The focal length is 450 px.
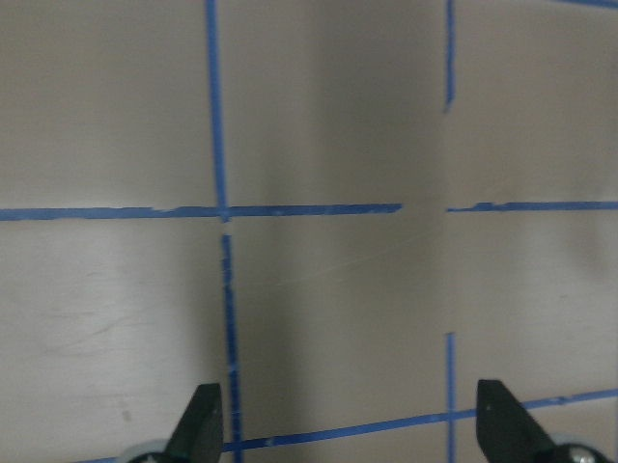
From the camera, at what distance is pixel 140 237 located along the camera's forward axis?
1.331ft

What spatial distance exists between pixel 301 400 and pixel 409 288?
16.3 centimetres

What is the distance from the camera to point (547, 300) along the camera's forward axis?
531mm

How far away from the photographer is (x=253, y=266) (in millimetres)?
436

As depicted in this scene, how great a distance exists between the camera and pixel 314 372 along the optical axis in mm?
467

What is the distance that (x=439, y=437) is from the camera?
518 millimetres

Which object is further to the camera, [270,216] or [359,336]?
[359,336]

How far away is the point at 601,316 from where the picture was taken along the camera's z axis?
0.557 metres

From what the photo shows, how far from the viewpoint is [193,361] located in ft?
1.422

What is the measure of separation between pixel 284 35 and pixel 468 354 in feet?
1.283

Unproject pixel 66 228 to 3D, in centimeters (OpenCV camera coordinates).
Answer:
(-21.6, -0.2, 38.8)

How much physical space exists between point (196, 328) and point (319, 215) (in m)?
0.160

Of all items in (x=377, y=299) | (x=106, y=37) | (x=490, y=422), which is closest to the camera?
(x=490, y=422)

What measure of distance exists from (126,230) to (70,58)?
0.148 metres

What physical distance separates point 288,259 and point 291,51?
0.643ft

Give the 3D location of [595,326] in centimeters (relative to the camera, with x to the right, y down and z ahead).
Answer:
(34.3, 11.9, 55.6)

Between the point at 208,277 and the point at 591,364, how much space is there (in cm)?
48.2

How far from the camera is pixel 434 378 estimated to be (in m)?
0.505

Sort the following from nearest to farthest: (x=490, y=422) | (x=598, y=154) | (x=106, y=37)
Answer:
(x=490, y=422), (x=106, y=37), (x=598, y=154)

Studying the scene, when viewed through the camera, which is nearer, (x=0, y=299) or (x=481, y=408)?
(x=481, y=408)

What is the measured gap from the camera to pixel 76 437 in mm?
415

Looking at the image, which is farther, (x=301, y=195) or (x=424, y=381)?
(x=424, y=381)

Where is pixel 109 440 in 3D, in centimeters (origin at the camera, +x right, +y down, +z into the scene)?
(-19.5, 19.7, 42.3)
